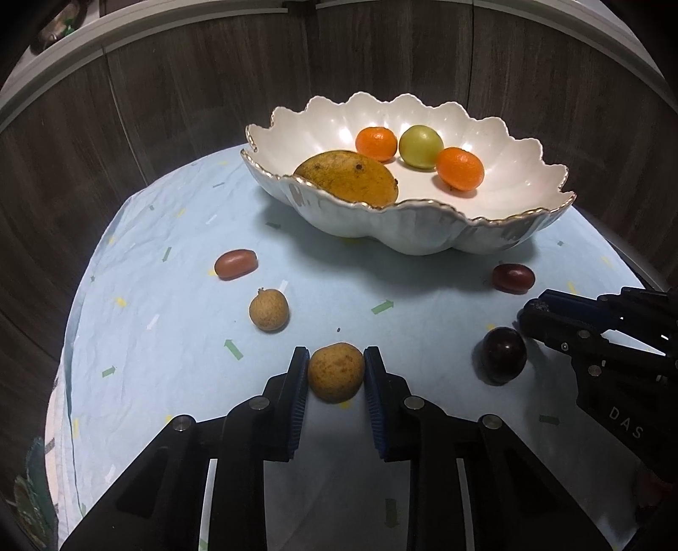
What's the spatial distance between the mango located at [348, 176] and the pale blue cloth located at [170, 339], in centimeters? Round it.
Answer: 15 cm
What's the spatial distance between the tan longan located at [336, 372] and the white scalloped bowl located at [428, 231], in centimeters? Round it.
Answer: 7 cm
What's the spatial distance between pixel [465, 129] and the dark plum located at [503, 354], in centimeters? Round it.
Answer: 28 cm
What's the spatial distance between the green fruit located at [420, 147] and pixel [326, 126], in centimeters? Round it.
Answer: 11 cm
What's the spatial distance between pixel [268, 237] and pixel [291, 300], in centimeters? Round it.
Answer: 7 cm
